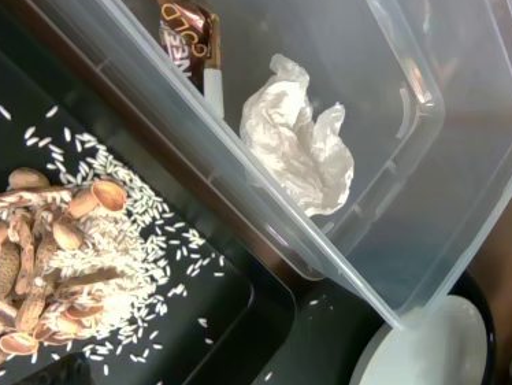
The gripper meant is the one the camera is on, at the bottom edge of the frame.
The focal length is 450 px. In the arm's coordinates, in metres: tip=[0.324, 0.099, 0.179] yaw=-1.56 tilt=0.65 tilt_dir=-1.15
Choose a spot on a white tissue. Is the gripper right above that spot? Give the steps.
White tissue: at (299, 147)
Going straight down, the gripper lands at: (119, 219)
Gap right in the picture ≈ 0.091 m
Gap up in the picture ≈ 0.039 m
Picture right, in the arm's axes = (cos(yaw), sin(yaw)) = (cos(-1.56), sin(-1.56)) = (0.011, -1.000)
Picture up, in the arm's axes = (-sin(yaw), cos(yaw)) = (1.000, 0.011)
Move = gap right × picture right + gap up × picture up = 0.091 × (0.011, -1.000) + 0.039 × (1.000, 0.011) = (0.040, -0.091) m
New position = tip + move = (0.324, 0.099) + (0.040, -0.091) = (0.364, 0.008) m
Distance to move = √(0.040² + (-0.091)²) = 0.099 m
Lined up (within 0.02 m)? 0.099 ≥ 0.02, so no
